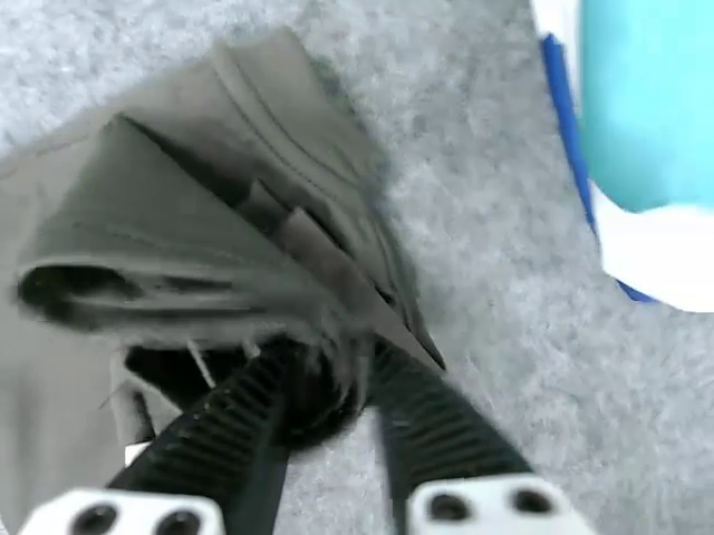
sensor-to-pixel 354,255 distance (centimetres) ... 17.4
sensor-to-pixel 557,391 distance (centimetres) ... 21.3
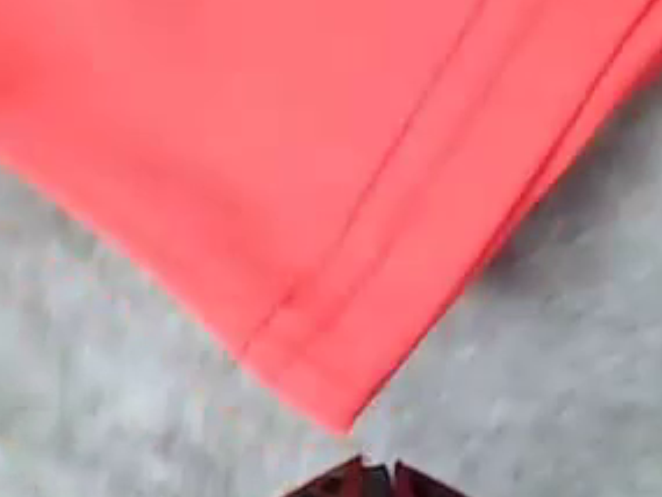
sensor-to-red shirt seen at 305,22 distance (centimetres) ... 16.4
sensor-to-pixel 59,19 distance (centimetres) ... 17.3
